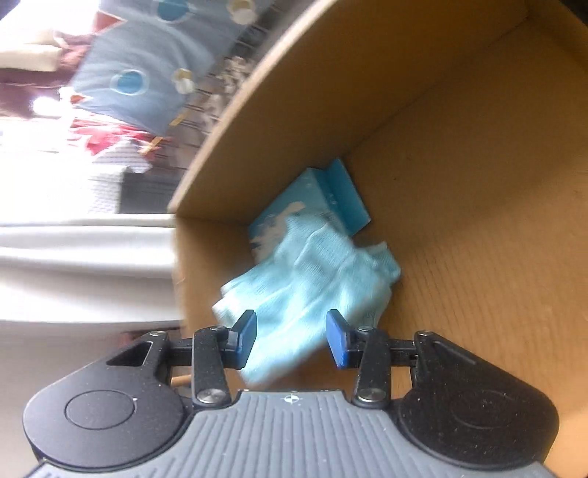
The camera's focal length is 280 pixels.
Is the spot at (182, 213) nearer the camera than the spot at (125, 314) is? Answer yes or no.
Yes
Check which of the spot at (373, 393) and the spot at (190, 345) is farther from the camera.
The spot at (190, 345)
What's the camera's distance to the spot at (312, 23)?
0.115 meters
